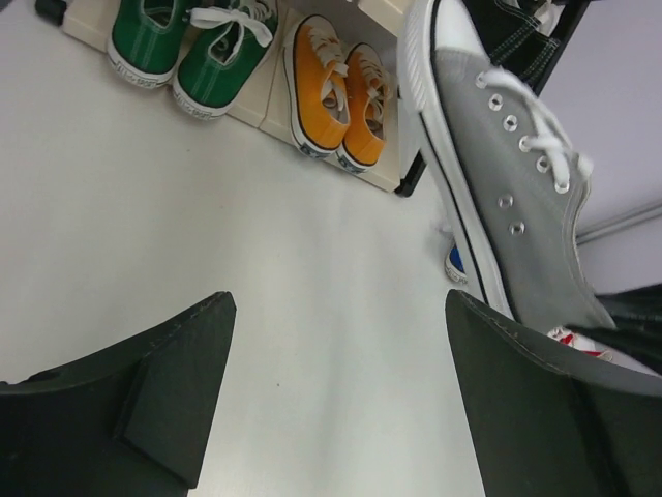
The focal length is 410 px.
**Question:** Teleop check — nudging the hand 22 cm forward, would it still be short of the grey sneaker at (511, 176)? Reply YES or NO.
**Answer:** NO

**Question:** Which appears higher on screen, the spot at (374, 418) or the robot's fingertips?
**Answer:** the robot's fingertips

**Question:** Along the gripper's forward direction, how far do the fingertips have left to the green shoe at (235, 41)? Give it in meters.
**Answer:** 0.396 m

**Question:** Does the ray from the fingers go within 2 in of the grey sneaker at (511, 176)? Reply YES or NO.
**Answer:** NO

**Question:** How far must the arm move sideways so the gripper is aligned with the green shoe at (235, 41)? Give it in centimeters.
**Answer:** left: 12.1 cm

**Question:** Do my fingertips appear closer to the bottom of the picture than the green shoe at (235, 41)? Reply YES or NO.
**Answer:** YES

